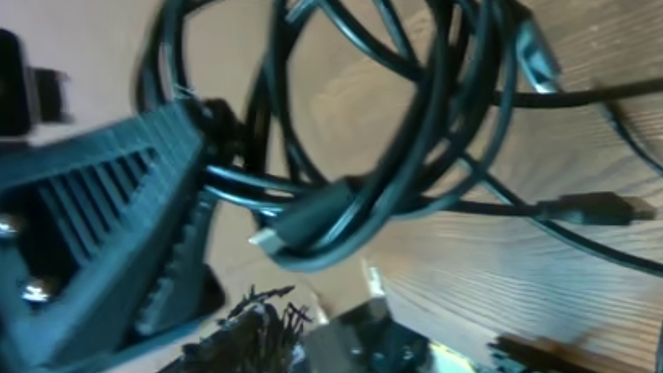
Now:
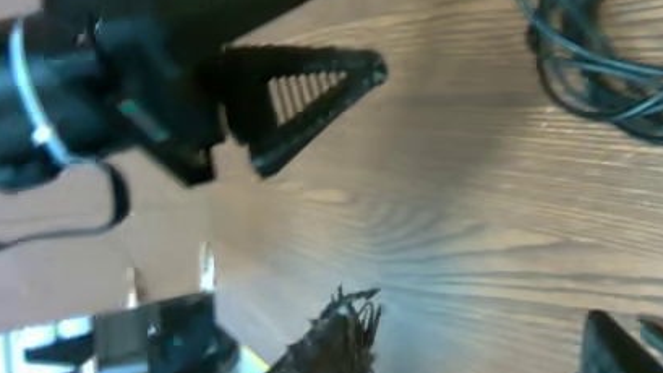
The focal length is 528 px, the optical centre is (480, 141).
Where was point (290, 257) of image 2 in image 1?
[433, 244]
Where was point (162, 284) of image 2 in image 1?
[341, 298]
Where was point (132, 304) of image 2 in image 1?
[323, 320]
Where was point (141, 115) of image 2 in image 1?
moved
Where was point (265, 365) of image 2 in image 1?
[445, 345]
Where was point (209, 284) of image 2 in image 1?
[378, 290]
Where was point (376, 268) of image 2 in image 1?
[502, 228]
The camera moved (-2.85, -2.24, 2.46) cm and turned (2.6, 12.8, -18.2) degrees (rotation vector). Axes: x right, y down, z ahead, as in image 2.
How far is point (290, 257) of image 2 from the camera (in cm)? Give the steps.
In image 1: (433, 244)
Lens distortion: small
Corrected for the turn = (433, 244) rotated by (-2.6, -12.8, 18.2) degrees = (274, 234)
Disparity in y = 234 - 257 = -23 px
Pixels from centre = 234 - 141 = 93 px
Depth = (focal length * move down - pixels from centre * move ahead) / disparity = (528 * (-2.24) - 93 * 2.46) / (-23) = (-1182.72 - 228.78) / (-23) = -1411.5 / (-23) = 61.4 cm
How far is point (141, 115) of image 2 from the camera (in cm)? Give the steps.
In image 1: it moved, so can't triangulate
Estimated depth ~ 17.2 cm
